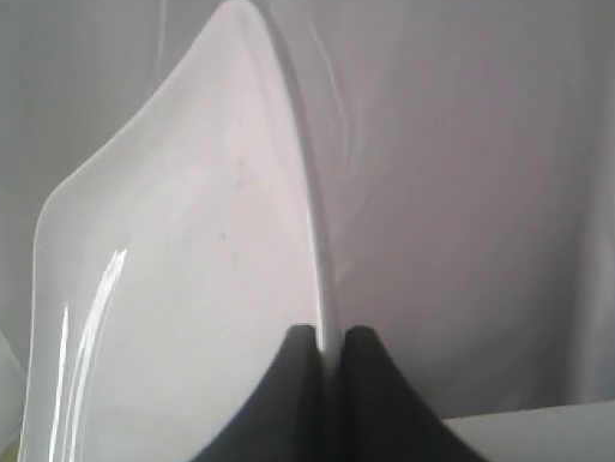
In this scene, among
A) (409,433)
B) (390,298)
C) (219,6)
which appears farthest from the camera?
(390,298)

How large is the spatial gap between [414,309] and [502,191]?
0.124 meters

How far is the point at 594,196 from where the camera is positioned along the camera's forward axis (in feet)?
1.432

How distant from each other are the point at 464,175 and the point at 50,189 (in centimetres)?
29.6

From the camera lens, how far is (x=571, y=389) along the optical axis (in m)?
0.530

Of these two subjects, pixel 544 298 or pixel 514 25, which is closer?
pixel 514 25

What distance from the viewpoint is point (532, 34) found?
1.235 ft

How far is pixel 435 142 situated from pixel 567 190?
0.361 ft

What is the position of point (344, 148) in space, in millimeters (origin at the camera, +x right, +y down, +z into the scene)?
(26, -58, 413)

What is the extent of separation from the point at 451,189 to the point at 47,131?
28.4 cm

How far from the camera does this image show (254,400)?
8.9 cm

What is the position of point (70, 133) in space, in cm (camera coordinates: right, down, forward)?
(-16.0, -6.6, 40.4)

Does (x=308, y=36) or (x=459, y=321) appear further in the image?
(x=459, y=321)

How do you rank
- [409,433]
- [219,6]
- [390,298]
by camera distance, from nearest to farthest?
[409,433] < [219,6] < [390,298]

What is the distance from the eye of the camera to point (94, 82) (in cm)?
38.6

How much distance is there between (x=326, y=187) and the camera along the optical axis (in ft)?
1.407

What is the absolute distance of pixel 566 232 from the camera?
0.456 meters

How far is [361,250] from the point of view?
0.459 metres

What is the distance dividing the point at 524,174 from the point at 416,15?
0.144m

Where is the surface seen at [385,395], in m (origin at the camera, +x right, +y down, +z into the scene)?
(0.011, 0.024, 0.088)

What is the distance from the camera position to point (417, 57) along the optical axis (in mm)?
382

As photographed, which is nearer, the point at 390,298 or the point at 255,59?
the point at 255,59

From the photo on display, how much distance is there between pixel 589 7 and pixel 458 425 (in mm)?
334
